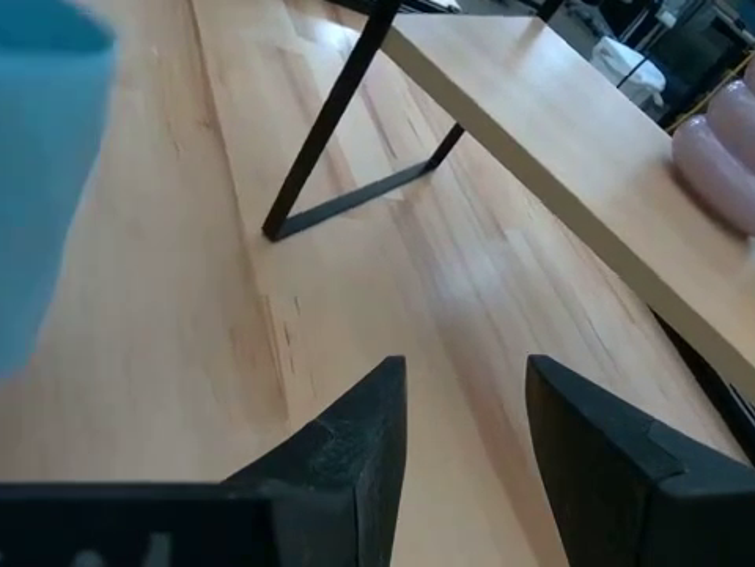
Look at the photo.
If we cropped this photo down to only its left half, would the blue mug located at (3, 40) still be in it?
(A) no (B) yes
B
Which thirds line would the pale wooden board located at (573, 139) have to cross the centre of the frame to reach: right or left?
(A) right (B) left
B
